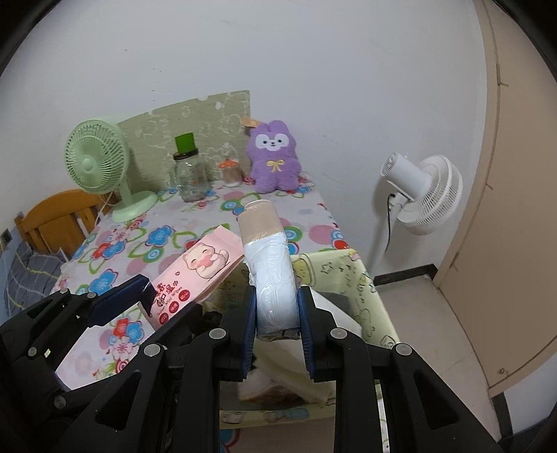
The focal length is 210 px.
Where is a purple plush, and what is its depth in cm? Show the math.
Pixel: (275, 166)
Opposite edges: (251, 160), (295, 153)
Apparent span = √((295 - 251)² + (160 - 153)²) = 45 px
Physical span ≈ 12.1 cm
Distance from the camera = focal length · physical span / apparent span = 210 · 12.1 / 45 = 56.5 cm
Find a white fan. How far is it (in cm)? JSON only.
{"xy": [426, 199], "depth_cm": 52.7}
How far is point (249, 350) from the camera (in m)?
0.078
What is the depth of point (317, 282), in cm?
23.4
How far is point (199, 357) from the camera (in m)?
0.063
